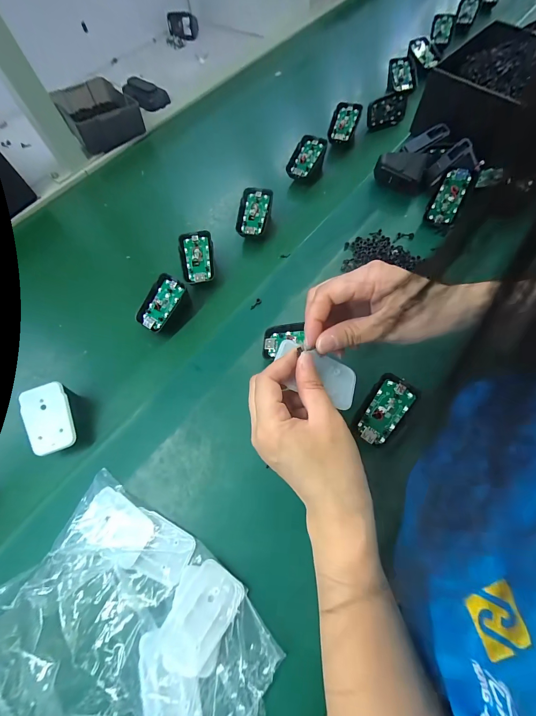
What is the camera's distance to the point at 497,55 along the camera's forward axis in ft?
1.475

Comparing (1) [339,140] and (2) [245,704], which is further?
(1) [339,140]

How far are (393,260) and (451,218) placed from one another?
0.104 m

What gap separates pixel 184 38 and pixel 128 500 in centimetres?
97.9

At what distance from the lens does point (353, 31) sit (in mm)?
800

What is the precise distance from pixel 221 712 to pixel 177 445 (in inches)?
8.04

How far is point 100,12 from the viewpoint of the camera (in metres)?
0.795

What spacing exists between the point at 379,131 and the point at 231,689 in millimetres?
749

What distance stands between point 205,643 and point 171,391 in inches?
8.72

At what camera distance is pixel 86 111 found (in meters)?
0.572

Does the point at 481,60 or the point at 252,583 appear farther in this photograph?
the point at 481,60

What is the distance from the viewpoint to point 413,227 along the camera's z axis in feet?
1.389

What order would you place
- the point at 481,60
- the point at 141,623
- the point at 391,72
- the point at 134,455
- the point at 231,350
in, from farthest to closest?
the point at 391,72 → the point at 481,60 → the point at 231,350 → the point at 134,455 → the point at 141,623

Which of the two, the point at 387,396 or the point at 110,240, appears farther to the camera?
the point at 110,240

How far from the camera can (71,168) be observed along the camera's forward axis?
51.5cm

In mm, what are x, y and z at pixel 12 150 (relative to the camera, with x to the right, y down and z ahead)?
(-479, -390, 565)

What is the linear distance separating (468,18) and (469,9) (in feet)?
0.053

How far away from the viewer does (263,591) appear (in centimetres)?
25.8

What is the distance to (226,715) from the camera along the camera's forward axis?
0.221 meters

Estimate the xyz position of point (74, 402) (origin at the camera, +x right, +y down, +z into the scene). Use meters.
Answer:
(-0.226, 0.052, 0.351)

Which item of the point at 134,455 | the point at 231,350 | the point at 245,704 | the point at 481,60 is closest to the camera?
the point at 245,704

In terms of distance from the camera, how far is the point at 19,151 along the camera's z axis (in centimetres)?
56.4

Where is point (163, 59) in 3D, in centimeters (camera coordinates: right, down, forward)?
(-23.4, -66.7, 67.5)
